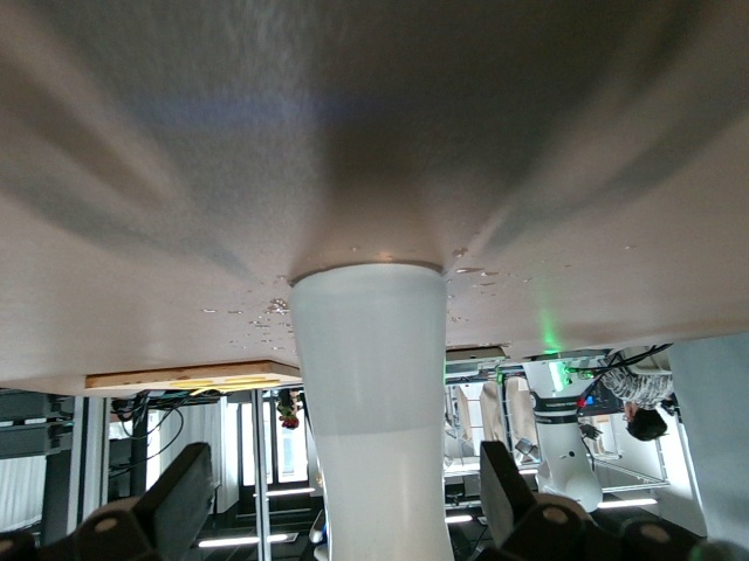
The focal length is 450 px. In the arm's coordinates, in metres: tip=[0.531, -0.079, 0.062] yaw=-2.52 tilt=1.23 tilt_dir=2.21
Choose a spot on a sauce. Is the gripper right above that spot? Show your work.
Sauce: pixel (372, 386)
Going straight down, the gripper lands at: (340, 327)
Gap right in the image ≈ 0.011 m
Gap up in the image ≈ -0.004 m
Image right, in the arm's axes = (cos(yaw), sin(yaw)) = (cos(-2.52), sin(-2.52)) = (-0.813, -0.582)
Image up, in the arm's axes = (-sin(yaw), cos(yaw)) = (0.582, -0.813)
Move = gap right × image right + gap up × image up = 0.011 × (-0.813, -0.582) + (-0.004) × (0.582, -0.813) = (-0.011, -0.003) m
Goal = tip + move = (0.531, -0.079) + (-0.011, -0.003) = (0.520, -0.082) m
Distance to move = √((-0.011)² + (-0.003)²) = 0.011 m
Lined up (within 0.02 m)? 0.011 < 0.02, so yes
